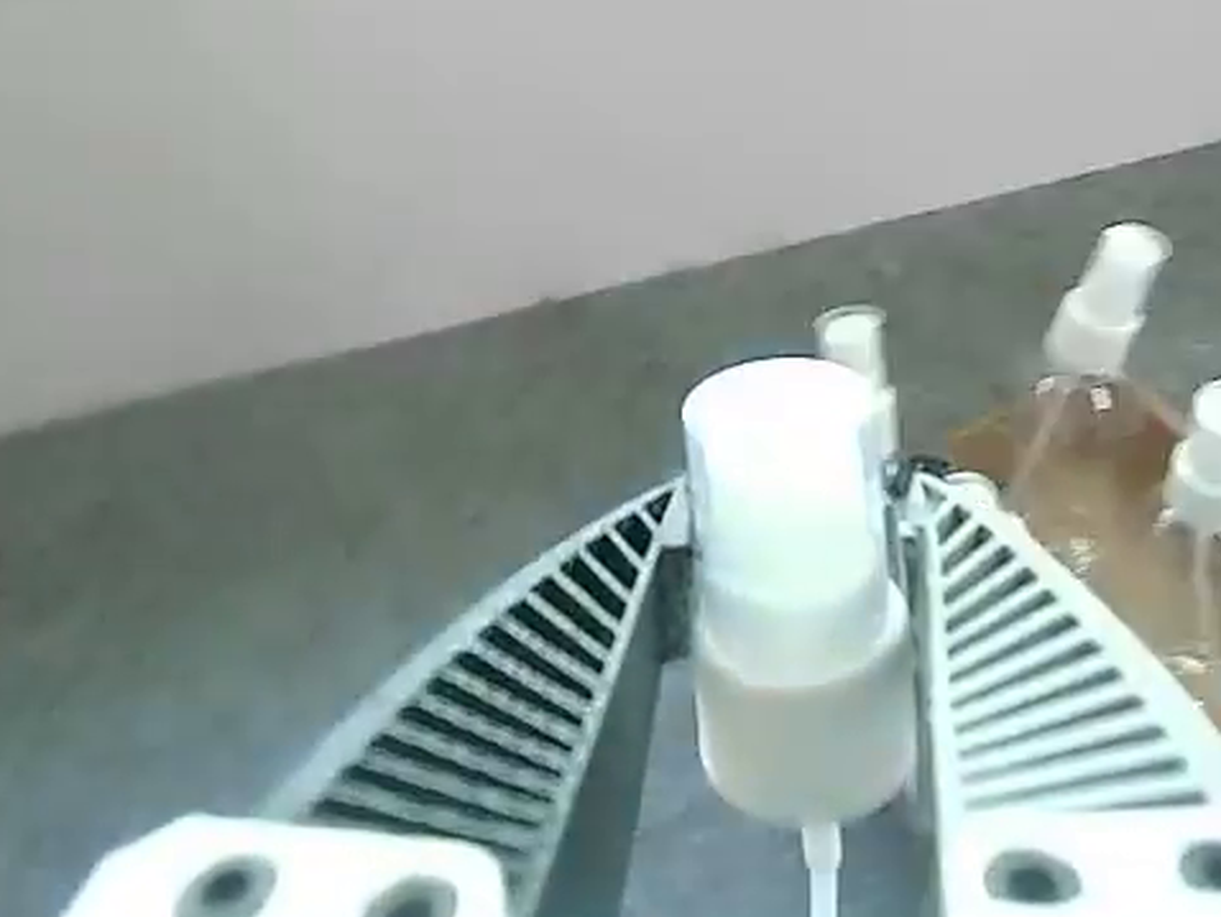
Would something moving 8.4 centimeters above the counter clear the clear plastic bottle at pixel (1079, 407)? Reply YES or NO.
NO

